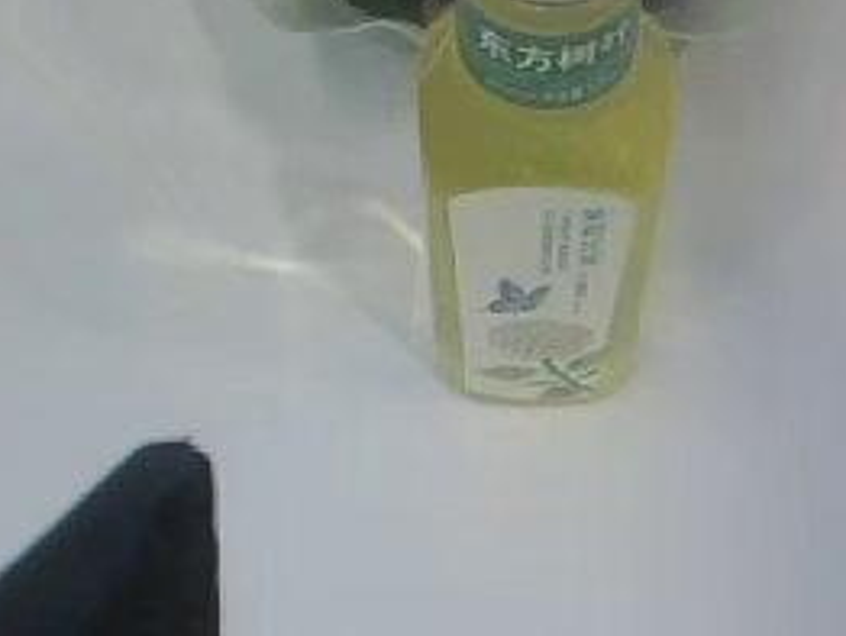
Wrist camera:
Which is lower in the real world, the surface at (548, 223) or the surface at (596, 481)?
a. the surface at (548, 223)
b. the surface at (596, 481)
b.
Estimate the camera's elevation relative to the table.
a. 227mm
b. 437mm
b.
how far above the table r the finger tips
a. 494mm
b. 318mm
b.
